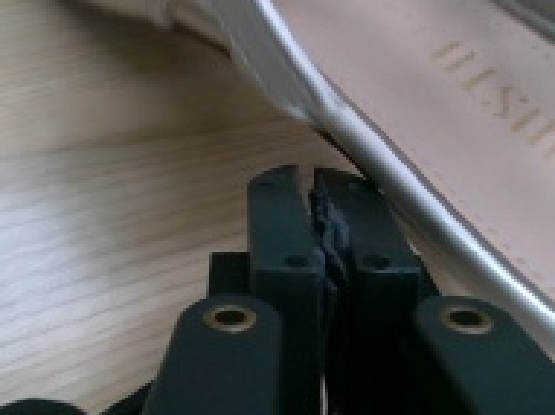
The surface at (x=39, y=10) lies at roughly 135 mm from the camera.
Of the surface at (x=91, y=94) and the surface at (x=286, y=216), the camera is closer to the surface at (x=286, y=216).
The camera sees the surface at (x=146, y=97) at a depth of 140 mm.
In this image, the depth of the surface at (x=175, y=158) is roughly 139 mm.
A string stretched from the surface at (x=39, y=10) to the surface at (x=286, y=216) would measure 81 mm.
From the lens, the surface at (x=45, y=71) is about 131 mm away.
